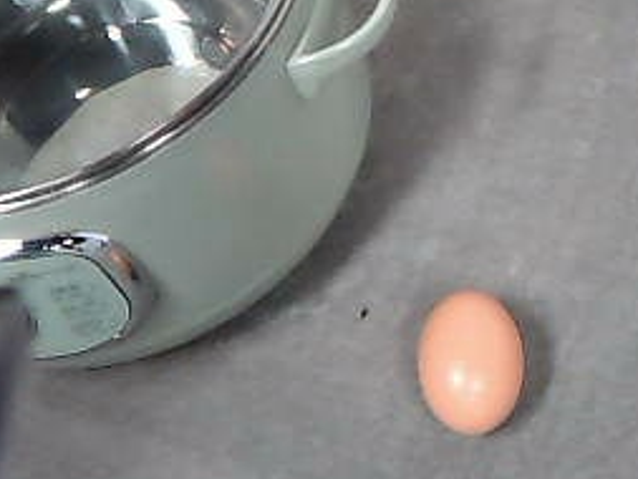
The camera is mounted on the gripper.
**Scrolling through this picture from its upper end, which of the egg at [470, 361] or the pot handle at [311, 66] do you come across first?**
The pot handle

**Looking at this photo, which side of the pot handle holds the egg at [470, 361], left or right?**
Right

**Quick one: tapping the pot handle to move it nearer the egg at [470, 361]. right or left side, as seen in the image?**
Left

